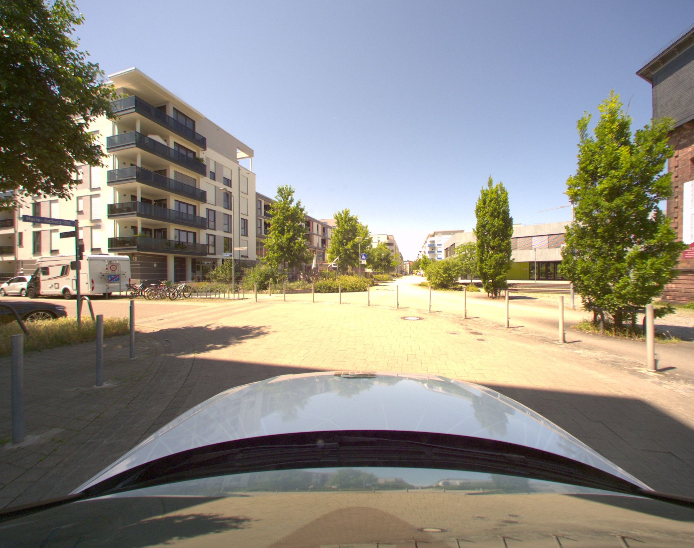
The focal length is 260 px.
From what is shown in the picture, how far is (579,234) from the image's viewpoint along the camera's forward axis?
6385 millimetres

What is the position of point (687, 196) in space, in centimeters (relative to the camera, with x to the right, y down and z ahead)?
(2259, -504, 1748)

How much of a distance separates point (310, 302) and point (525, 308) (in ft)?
31.2

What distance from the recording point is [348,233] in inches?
1189

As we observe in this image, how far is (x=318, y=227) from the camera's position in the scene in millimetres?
59611

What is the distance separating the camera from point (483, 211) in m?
14.7

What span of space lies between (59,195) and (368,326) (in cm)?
884

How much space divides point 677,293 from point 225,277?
33.2 meters

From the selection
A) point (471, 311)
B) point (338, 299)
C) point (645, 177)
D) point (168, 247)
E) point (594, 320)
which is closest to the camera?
point (645, 177)

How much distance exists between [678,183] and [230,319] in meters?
29.4

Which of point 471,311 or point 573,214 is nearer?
point 573,214

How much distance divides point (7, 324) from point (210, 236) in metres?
25.6

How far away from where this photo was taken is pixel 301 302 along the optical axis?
13110mm

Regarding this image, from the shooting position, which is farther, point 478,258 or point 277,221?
point 277,221

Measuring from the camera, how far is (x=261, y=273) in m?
19.0

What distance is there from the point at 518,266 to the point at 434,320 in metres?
45.4

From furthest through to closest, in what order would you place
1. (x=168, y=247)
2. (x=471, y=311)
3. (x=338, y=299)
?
1. (x=168, y=247)
2. (x=338, y=299)
3. (x=471, y=311)

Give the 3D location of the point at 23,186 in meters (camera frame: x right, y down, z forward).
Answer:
(-7.64, -1.97, 6.03)

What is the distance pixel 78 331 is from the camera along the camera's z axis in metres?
6.33

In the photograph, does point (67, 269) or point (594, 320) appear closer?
point (594, 320)

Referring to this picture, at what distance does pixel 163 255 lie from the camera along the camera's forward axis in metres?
25.5

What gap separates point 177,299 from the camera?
51.0ft

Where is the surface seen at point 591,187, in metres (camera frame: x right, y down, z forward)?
(5.44, -1.90, 5.89)
